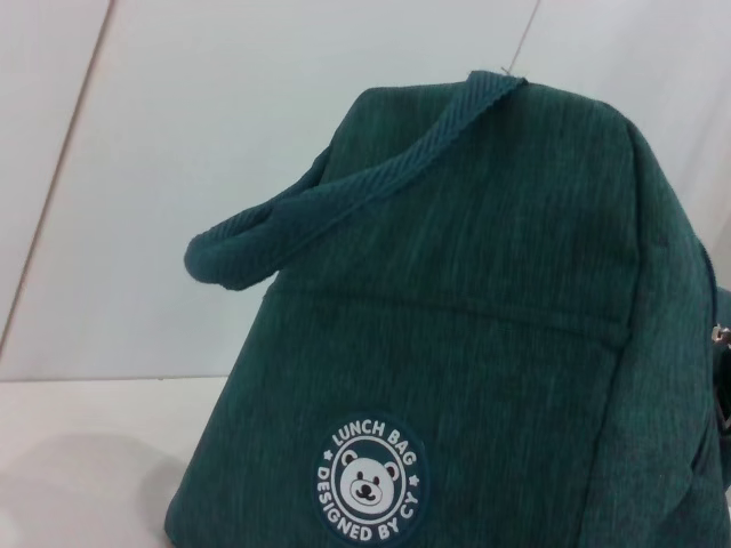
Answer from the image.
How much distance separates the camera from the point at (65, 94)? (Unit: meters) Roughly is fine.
0.35 meters
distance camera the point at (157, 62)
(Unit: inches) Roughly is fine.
15 inches
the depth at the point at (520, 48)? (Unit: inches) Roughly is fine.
25 inches
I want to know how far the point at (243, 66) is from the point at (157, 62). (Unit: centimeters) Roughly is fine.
6 centimeters
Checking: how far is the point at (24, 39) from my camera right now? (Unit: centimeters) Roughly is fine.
32 centimeters
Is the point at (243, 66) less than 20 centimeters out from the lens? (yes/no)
no
